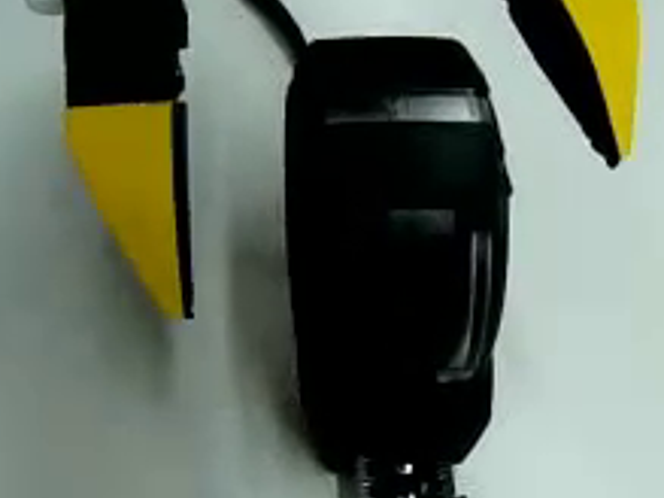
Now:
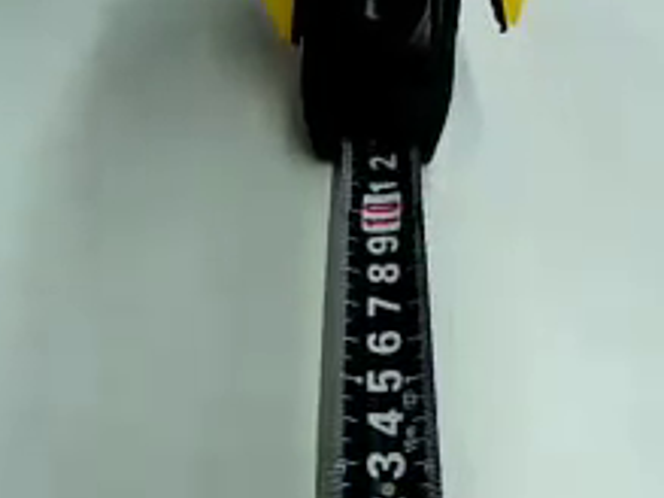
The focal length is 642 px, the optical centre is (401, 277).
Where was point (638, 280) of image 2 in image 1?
out of view
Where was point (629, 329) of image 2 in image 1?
out of view
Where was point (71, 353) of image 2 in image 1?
out of view
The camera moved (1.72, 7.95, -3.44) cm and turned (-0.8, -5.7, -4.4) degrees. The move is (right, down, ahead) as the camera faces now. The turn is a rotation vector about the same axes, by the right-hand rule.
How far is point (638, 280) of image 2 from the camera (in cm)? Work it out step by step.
In image 1: out of view, so can't triangulate
Depth by eye ≈ 17.6 cm
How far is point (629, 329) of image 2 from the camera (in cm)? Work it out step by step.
In image 1: out of view, so can't triangulate
Depth by eye ≈ 16.7 cm
